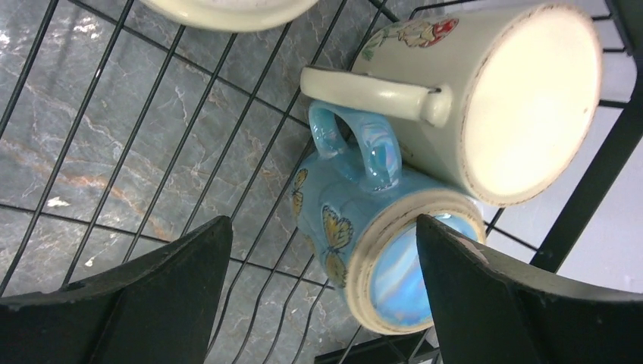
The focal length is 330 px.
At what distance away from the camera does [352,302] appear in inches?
6.18

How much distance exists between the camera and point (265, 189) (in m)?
0.26

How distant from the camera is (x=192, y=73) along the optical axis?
0.694 feet

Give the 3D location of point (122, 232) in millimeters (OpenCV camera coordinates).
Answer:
(-133, 32, 211)

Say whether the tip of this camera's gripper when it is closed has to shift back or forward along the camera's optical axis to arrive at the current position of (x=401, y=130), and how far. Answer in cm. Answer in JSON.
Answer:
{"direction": "forward", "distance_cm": 3.3}

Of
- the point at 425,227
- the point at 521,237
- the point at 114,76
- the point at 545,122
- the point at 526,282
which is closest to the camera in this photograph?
the point at 526,282

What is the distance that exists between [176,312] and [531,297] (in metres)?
0.09

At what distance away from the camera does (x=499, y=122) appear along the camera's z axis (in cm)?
15.5

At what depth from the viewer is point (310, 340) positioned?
0.34m

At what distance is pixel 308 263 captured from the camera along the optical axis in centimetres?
30.1

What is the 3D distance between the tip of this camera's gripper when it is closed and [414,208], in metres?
0.04

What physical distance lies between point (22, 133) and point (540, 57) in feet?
0.91

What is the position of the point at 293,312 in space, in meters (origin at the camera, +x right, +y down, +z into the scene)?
(-0.032, 0.126, 0.318)

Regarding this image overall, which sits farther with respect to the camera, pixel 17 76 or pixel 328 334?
pixel 328 334

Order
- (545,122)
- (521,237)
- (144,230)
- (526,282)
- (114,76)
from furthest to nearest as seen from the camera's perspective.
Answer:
(521,237), (144,230), (114,76), (545,122), (526,282)

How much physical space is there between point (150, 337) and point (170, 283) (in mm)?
14

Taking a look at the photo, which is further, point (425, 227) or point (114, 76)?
point (114, 76)

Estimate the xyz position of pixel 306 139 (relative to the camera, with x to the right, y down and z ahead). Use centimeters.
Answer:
(-1.6, -3.4, 26.1)

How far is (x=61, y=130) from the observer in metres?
0.19

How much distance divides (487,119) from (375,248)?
0.08 meters

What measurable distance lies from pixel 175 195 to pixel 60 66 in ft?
0.33

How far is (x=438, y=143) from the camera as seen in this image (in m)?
0.16

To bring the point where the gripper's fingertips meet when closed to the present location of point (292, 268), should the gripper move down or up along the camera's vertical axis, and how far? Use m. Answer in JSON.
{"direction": "down", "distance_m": 0.059}

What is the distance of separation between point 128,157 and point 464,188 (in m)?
0.20

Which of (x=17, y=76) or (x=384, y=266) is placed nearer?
(x=384, y=266)

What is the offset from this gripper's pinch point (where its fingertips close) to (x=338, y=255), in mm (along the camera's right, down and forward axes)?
(8, 18, 14)

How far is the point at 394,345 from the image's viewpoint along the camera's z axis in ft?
1.28
